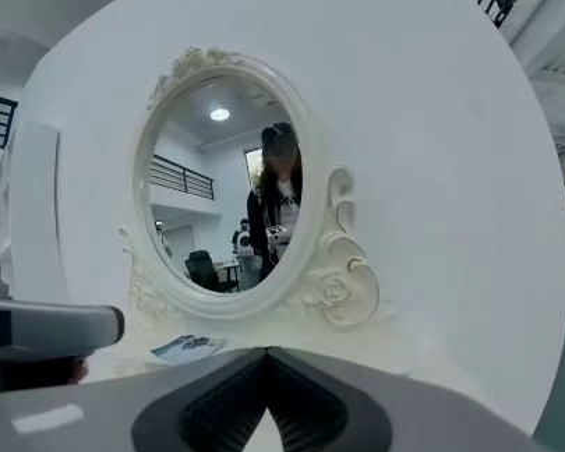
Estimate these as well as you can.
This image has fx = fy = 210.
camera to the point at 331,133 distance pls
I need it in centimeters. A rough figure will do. 41 cm
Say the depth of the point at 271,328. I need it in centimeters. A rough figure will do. 42 cm
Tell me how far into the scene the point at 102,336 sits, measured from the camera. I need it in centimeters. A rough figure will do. 8 cm
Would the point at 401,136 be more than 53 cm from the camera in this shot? no
